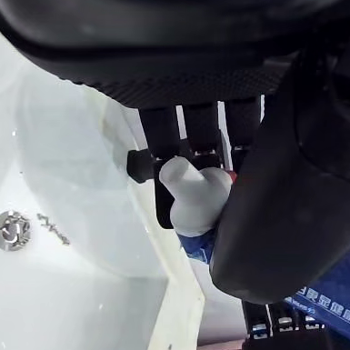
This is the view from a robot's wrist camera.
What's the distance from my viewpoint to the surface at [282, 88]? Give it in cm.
Maybe 4.6 cm.
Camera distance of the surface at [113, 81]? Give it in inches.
The depth is 2.7 in.
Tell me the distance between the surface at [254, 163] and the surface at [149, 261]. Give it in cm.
Just about 49.4 cm.
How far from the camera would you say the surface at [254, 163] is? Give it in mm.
Estimated at 53 mm.
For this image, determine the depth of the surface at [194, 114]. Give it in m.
I'd estimate 0.127 m.
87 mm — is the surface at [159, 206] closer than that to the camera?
no
